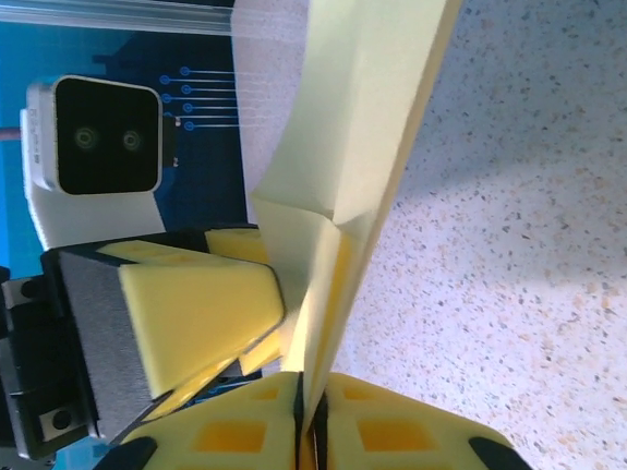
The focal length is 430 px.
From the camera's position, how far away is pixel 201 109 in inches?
32.57

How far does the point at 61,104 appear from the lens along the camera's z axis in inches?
5.78

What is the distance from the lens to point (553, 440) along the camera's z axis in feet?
0.625

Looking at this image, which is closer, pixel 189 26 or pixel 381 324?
pixel 381 324

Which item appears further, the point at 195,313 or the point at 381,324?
the point at 381,324

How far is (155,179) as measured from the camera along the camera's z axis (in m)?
0.178

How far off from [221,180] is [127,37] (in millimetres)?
322

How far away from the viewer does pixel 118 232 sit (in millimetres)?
168

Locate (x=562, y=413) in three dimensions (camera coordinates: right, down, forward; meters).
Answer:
(0.107, 0.077, 0.185)

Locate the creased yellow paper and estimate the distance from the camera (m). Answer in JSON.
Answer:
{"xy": [357, 131], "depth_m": 0.085}

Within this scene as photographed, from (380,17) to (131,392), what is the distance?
108 millimetres

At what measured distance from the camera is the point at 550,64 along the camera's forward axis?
0.178 meters

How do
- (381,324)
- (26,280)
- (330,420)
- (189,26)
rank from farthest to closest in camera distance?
(189,26)
(381,324)
(26,280)
(330,420)

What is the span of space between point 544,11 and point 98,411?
0.739 ft

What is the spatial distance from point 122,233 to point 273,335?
0.076 m

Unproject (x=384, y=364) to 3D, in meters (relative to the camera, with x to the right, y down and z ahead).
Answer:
(0.055, 0.101, 0.335)

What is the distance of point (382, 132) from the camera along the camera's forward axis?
77 millimetres

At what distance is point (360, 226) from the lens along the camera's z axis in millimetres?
80
